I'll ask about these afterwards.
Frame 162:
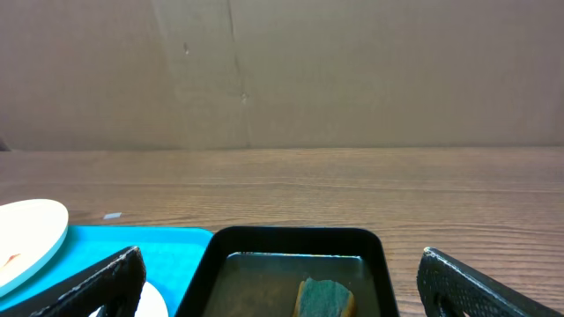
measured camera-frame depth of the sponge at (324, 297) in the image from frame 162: 10.0 inches
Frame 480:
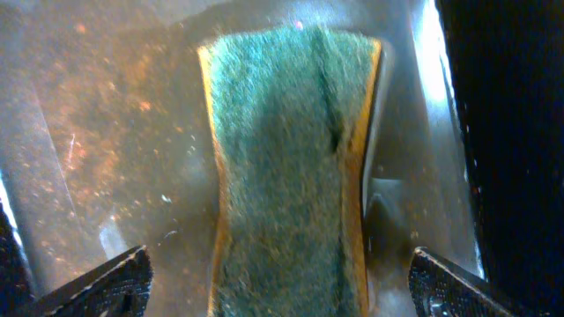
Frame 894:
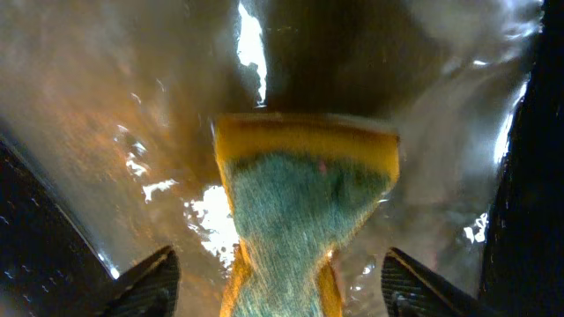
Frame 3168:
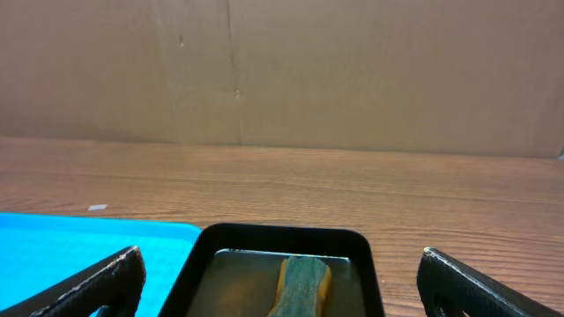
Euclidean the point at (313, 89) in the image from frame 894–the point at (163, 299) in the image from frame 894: 3.0 inches
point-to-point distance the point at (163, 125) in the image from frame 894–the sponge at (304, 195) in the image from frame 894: 2.1 inches
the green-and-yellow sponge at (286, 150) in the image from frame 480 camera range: 3.1 inches
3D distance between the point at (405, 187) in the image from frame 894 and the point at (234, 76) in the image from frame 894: 2.8 inches
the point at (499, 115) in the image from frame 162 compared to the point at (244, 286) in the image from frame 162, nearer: the point at (244, 286) in the image from frame 162
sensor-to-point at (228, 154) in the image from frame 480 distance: 3.1 inches
